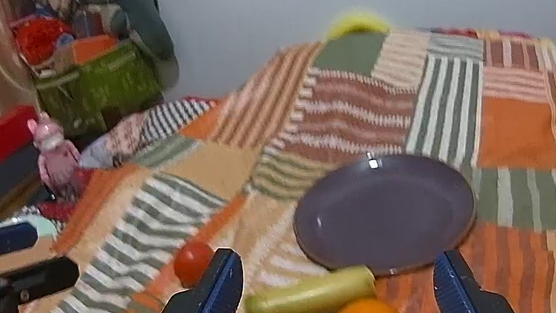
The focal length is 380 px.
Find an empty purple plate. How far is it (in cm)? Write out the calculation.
Location: (383, 213)
Endpoints: (293, 216), (475, 213)
Span in pixels = √((475 - 293)² + (216 - 213)²) = 182 px
Actual span ≈ 19.2 cm
Depth = focal length · actual span / span in pixels = 380 · 19.2 / 182 = 40.1 cm
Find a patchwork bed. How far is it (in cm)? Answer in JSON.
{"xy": [519, 138], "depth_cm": 49.1}
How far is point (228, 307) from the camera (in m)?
0.095
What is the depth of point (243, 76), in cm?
162.3
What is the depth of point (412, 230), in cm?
37.7
